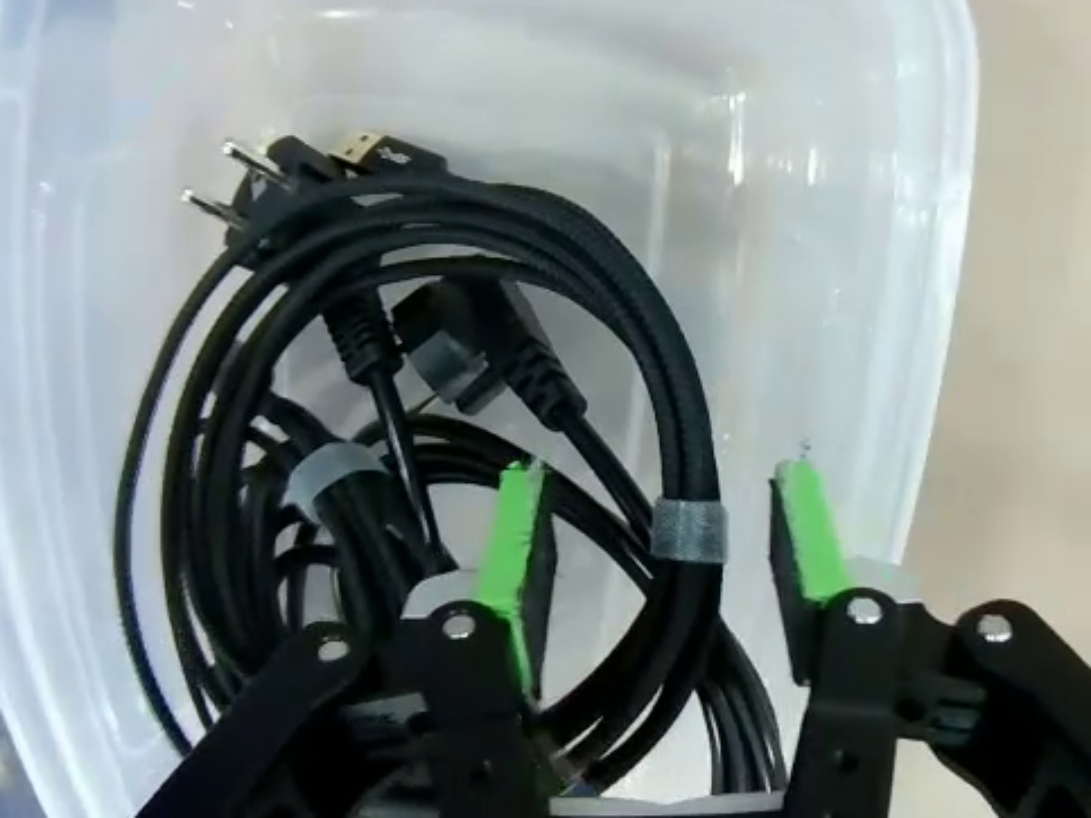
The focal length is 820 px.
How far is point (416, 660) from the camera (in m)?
0.094
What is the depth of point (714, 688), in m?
0.150
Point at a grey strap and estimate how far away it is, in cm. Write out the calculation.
Location: (690, 527)
Opposite edges: (654, 529), (726, 534)
Apparent size = √((726 - 654)² + (534 - 529)²) = 72 px
Actual size ≈ 1.3 cm
Distance = focal length · actual size / apparent size = 820 · 1.3 / 72 = 14.8 cm
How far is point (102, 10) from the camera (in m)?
0.160
